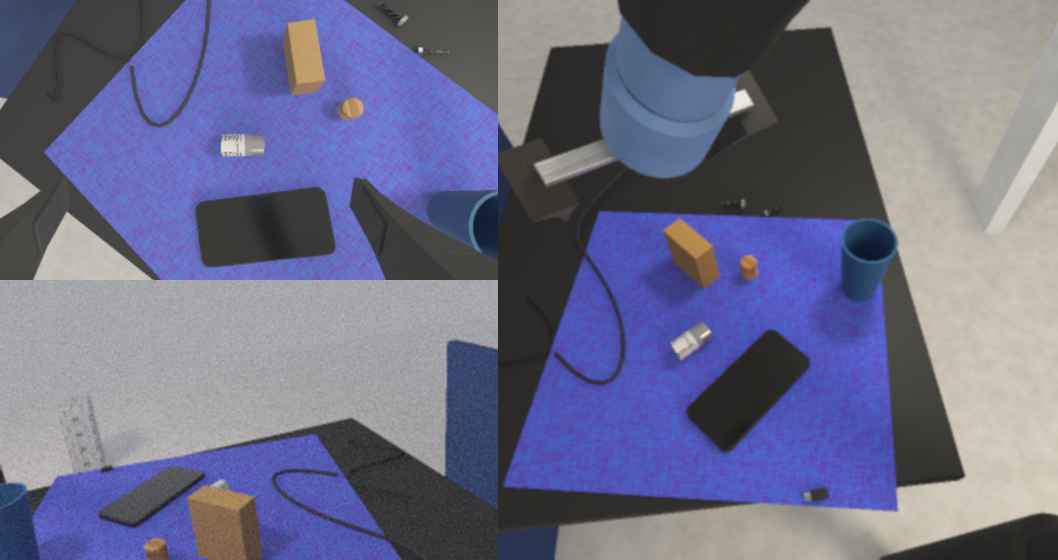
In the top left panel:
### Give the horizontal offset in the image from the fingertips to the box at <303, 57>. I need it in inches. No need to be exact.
4 in right

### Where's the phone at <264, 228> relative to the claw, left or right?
right

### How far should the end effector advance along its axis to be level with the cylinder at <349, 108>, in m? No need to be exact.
roughly 0.27 m

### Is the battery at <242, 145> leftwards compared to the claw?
no

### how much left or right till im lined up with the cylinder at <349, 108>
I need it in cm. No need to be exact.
16 cm right

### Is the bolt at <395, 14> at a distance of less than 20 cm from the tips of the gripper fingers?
no

